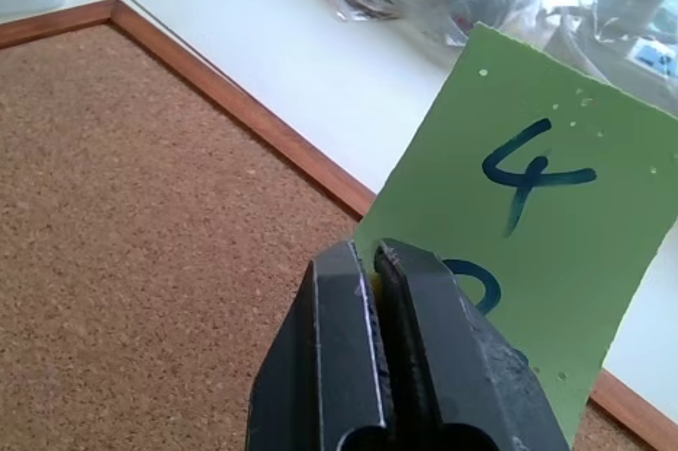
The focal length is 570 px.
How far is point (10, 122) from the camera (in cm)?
25.3
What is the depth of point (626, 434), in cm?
21.4
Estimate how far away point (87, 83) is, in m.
0.284
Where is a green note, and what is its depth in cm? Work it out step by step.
Position in the image: (537, 176)
Endpoints: (400, 162), (637, 285)
Size in pixels = √((637 - 400)² + (285 - 162)²) = 267 px
Real size ≈ 5.2 cm
Depth = focal length · real size / size in pixels = 570 · 5.2 / 267 = 11.1 cm
